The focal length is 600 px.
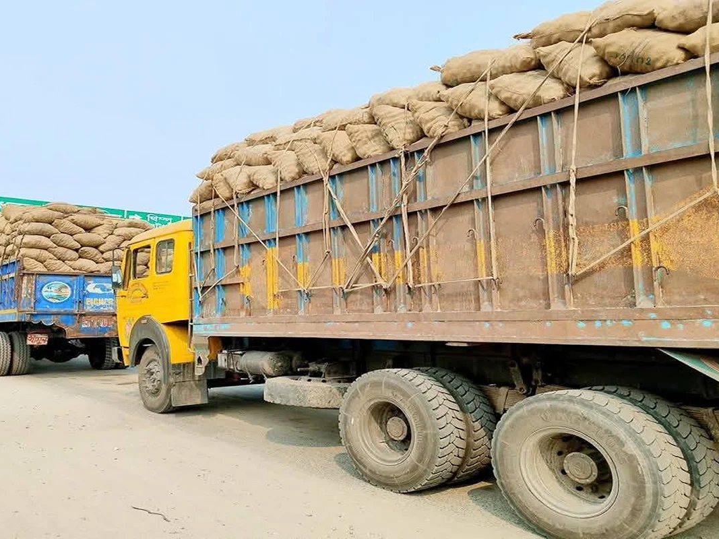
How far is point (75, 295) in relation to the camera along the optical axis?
11234 millimetres

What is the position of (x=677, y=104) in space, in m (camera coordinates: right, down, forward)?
(1.60, -0.83, 3.03)

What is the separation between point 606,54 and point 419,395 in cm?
233

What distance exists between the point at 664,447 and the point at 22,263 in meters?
11.2

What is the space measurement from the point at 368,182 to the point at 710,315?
260 centimetres

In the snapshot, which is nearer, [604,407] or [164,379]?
[604,407]

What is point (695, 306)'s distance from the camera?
2.83 metres

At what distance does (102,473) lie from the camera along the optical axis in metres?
4.68

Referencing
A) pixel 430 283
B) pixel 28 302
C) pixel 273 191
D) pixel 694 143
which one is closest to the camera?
pixel 694 143

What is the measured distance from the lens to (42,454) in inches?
209

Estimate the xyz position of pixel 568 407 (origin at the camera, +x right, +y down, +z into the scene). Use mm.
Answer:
(1114, 739, 3194)

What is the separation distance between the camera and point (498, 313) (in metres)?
3.62

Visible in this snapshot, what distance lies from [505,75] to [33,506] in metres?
4.16

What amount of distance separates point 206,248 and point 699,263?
479cm

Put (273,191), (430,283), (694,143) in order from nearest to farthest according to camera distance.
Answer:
(694,143)
(430,283)
(273,191)

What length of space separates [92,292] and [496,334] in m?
9.85

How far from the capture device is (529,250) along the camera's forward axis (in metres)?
3.61

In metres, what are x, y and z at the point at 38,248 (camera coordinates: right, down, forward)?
(-6.13, -0.40, 11.24)

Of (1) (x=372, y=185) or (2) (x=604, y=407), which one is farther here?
(1) (x=372, y=185)

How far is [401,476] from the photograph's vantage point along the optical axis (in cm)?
409

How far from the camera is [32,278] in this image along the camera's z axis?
10.9 meters

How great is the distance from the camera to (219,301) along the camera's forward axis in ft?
20.4
